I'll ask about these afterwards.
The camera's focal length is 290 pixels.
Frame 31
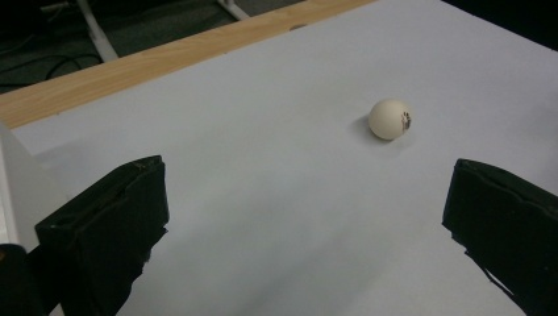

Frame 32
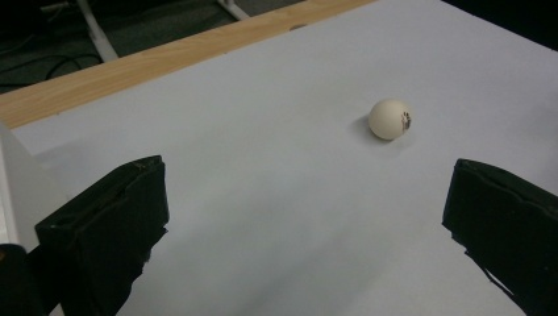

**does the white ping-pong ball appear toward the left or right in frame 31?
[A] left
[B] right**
B

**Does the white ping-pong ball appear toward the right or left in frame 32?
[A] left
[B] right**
B

